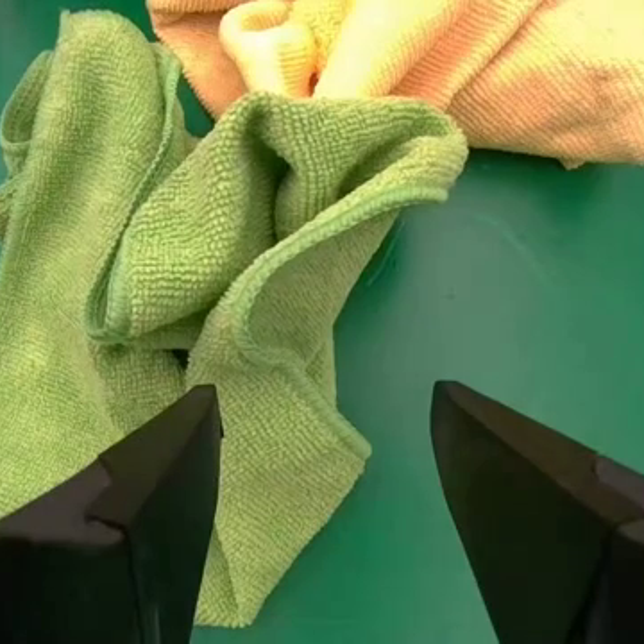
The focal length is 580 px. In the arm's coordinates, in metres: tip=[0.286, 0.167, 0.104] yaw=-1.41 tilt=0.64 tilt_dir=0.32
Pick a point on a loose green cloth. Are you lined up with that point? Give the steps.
Loose green cloth: pixel (181, 285)
Spot straight below the gripper: (330, 443)
Error right in the image ≈ -0.037 m
Error up in the image ≈ 0.039 m
Image right, in the arm's axes = (cos(yaw), sin(yaw)) = (cos(-1.41), sin(-1.41)) = (0.160, -0.987)
Image up, in the arm's axes = (-sin(yaw), cos(yaw)) = (0.987, 0.160)
Move = error right * image right + error up * image up = -0.037 * (0.160, -0.987) + 0.039 * (0.987, 0.160) = (0.033, 0.043) m
New position = tip + move = (0.286, 0.167) + (0.033, 0.043) = (0.319, 0.210) m
Length of the move = sqrt(0.033^2 + 0.043^2) = 0.054 m
Lined up (within 0.02 m)? 0.054 >= 0.02, so no
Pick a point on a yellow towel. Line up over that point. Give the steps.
Yellow towel: pixel (449, 65)
Spot straight below the gripper: (330, 443)
Error right in the image ≈ 0.043 m
Error up in the image ≈ 0.120 m
Image right, in the arm's axes = (cos(yaw), sin(yaw)) = (cos(-1.41), sin(-1.41)) = (0.160, -0.987)
Image up, in the arm's axes = (-sin(yaw), cos(yaw)) = (0.987, 0.160)
Move = error right * image right + error up * image up = 0.043 * (0.160, -0.987) + 0.120 * (0.987, 0.160) = (0.125, -0.023) m
New position = tip + move = (0.286, 0.167) + (0.125, -0.023) = (0.411, 0.144) m
Length of the move = sqrt(0.125^2 + (-0.023)^2) = 0.127 m
Already lined up (within 0.02 m)? 0.127 >= 0.02, so no
